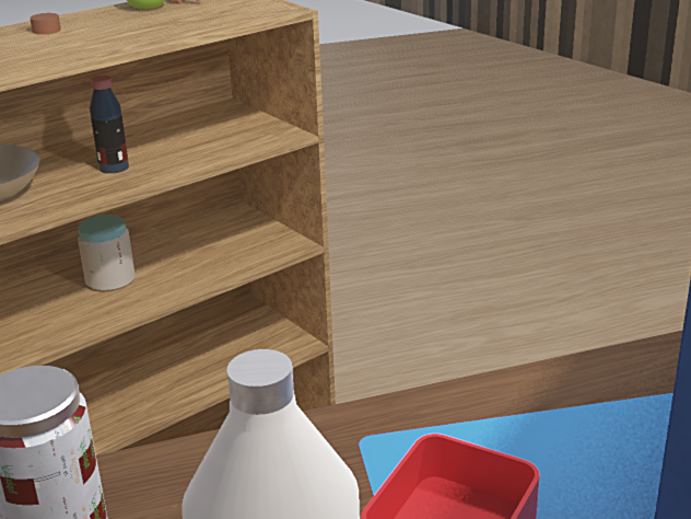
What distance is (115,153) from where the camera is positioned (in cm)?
161.4

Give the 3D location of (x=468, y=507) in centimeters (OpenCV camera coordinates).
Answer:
(10.1, 20.3, 82.4)

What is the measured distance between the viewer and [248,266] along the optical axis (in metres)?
1.790

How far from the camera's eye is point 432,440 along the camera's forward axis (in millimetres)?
840

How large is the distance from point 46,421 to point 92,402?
1128 millimetres

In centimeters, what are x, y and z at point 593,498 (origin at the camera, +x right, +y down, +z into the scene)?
(20.5, 19.8, 83.2)

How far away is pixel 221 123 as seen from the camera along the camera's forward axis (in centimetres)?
181.4

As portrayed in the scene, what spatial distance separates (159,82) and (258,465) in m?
1.442

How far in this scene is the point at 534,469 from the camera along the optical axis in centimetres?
79.7

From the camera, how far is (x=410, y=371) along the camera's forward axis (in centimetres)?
263.1

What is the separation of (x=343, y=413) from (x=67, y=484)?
28.4 centimetres

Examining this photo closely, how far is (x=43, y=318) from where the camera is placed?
165.9cm

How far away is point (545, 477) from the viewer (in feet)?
2.810

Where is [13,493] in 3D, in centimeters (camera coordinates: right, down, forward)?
(-24.0, 16.9, 74.2)

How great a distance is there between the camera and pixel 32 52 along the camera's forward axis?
148.4 cm

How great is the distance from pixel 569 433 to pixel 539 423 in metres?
0.029
